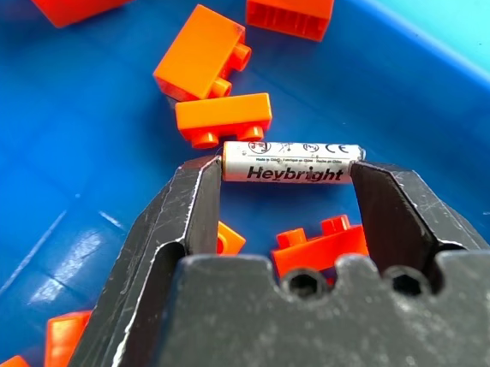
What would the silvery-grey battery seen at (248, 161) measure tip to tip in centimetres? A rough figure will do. approximately 4 centimeters
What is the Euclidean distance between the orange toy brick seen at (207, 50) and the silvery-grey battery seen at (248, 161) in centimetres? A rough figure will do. approximately 4 centimeters
